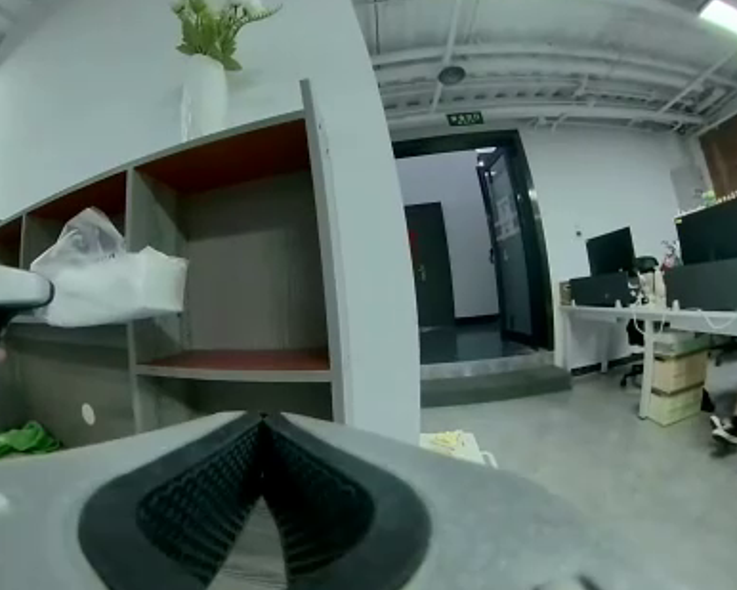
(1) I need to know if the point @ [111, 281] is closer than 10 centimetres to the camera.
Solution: No
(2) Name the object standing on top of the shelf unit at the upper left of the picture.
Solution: White vase with flowers
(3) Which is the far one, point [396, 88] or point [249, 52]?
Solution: Point [396, 88]
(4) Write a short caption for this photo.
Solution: Gripper's view of an office shelf and doorway
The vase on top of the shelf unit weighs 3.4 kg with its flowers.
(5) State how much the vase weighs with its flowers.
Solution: The vase weighs 3.4 kg with its flowers.
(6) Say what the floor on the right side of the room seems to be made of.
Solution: It seems to be made of smooth grey concrete.
